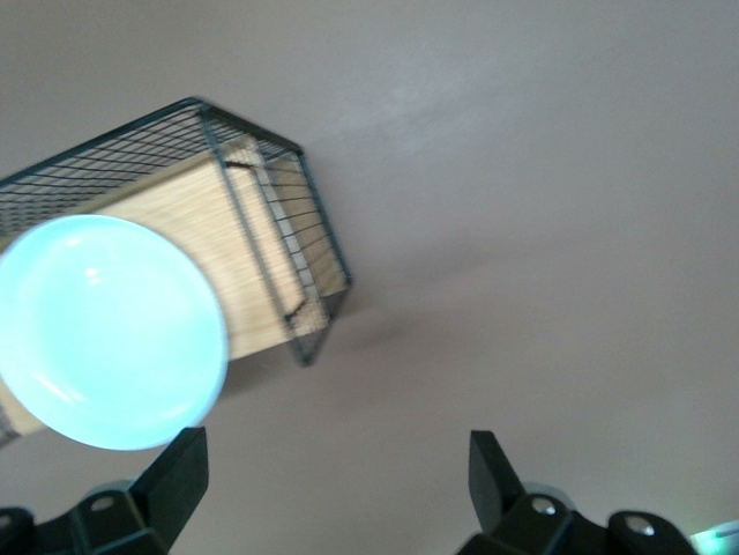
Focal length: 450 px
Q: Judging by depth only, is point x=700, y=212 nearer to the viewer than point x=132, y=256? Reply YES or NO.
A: NO
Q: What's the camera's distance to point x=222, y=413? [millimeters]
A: 538mm
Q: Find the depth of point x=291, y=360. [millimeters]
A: 519mm
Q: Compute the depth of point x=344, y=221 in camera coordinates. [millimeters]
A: 484mm
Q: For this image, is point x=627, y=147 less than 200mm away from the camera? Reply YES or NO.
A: NO
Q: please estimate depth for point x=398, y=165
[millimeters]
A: 469mm
